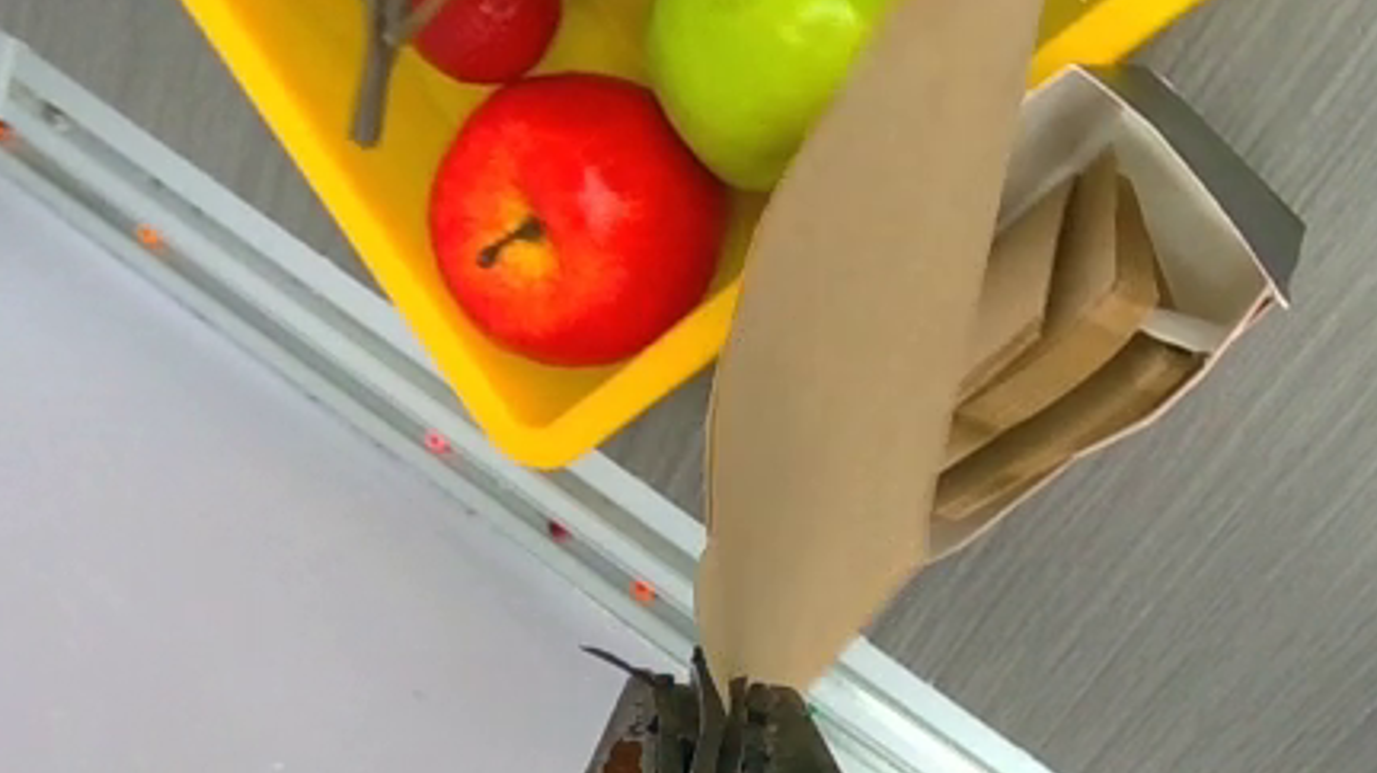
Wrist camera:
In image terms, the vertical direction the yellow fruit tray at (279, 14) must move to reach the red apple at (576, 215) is down.
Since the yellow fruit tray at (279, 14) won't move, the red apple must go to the left in the image to meet it.
